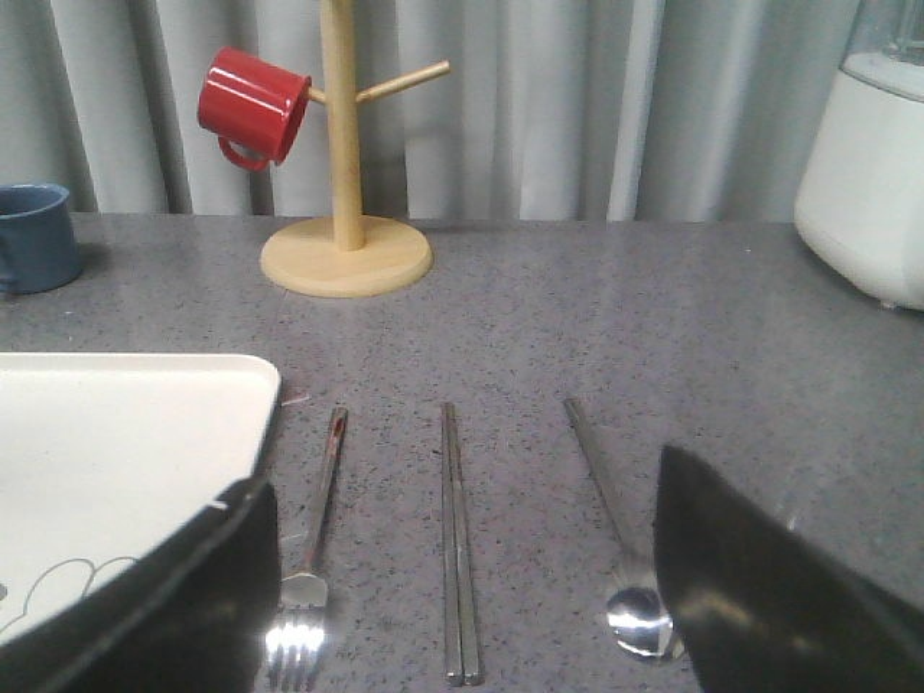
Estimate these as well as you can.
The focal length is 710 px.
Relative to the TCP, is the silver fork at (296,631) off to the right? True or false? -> False
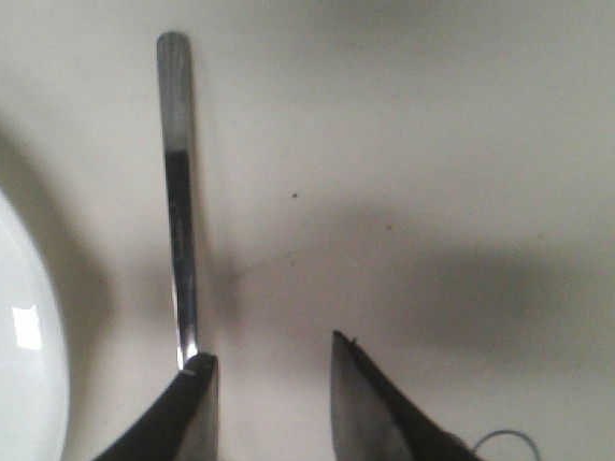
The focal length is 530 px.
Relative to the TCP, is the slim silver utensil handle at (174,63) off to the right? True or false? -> False
